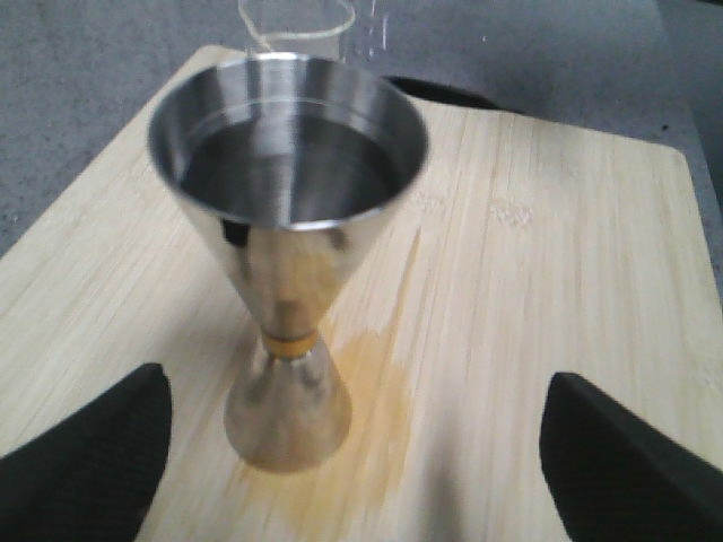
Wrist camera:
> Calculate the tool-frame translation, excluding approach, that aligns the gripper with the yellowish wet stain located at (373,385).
1 centimeter right / 4 centimeters down
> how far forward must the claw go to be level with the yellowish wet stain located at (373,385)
7 centimeters
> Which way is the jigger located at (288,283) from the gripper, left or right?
left
